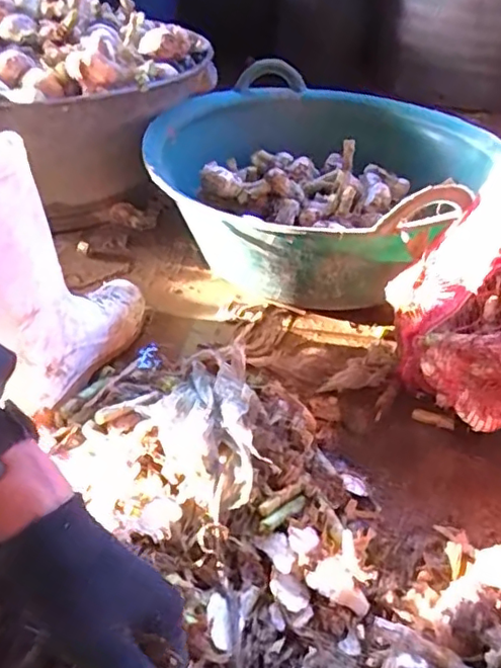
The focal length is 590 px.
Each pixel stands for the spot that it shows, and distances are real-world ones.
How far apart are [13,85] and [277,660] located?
2.543ft

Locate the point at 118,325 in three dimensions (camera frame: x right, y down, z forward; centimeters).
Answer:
(-15.8, -1.0, 71.2)

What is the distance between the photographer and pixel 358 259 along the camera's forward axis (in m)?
0.735

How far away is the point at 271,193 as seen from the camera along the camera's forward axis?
0.892 m

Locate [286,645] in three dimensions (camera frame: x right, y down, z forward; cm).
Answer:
(2.9, 24.6, 47.0)

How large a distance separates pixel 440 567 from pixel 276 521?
0.505ft

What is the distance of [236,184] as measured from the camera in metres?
0.876

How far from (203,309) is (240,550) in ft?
1.283

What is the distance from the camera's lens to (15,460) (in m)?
0.290

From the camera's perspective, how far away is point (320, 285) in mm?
765

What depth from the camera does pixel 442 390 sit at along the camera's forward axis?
651 mm

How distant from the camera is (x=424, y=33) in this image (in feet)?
5.176

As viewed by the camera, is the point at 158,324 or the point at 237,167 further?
the point at 237,167

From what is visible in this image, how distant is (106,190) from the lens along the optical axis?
84.0cm

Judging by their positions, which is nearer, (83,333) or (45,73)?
(83,333)

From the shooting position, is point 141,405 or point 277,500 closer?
point 277,500

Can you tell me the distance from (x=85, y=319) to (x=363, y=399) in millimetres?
337

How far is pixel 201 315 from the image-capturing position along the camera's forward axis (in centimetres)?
82.3

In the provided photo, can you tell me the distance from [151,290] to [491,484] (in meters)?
0.515

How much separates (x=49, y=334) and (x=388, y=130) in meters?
0.723

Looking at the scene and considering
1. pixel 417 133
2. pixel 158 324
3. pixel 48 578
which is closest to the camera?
pixel 48 578

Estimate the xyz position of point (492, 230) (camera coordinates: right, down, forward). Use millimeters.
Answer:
(399, -171, 960)

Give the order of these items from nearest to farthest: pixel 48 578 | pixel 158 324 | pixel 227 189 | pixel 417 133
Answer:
pixel 48 578, pixel 158 324, pixel 227 189, pixel 417 133
